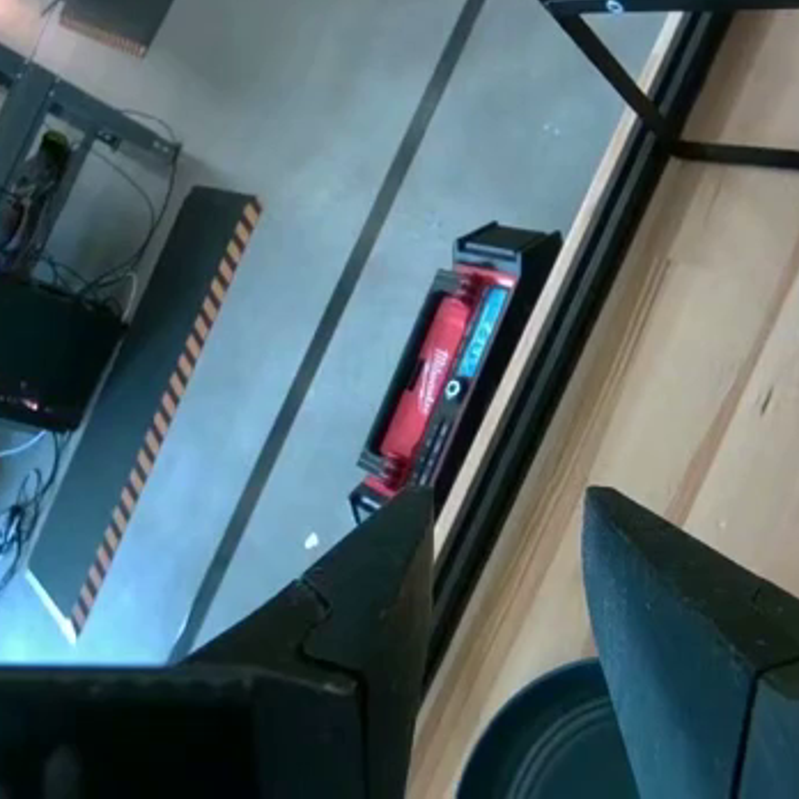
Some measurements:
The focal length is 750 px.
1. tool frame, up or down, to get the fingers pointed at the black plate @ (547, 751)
Down
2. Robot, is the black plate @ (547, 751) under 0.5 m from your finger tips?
Yep
